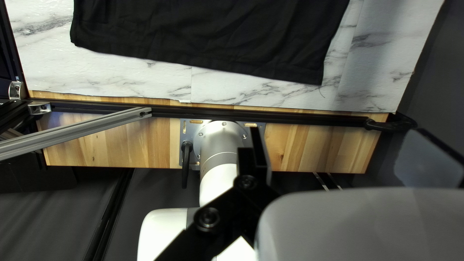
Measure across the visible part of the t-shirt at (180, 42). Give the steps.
True size: about 47.1 cm
Endpoints: (72, 42), (330, 42)
Size in the image = 330 - 72 = 258 px
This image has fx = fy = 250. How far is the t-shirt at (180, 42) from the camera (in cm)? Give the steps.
Distance = focal length * true size / size in the image = 250 * 47.1 / 258 = 45.6 cm
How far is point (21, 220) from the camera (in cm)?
53.5
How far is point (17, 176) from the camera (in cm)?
57.5
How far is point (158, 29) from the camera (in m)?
0.45
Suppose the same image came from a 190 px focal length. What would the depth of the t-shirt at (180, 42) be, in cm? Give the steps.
Distance = focal length * true size / size in the image = 190 * 47.1 / 258 = 34.7 cm
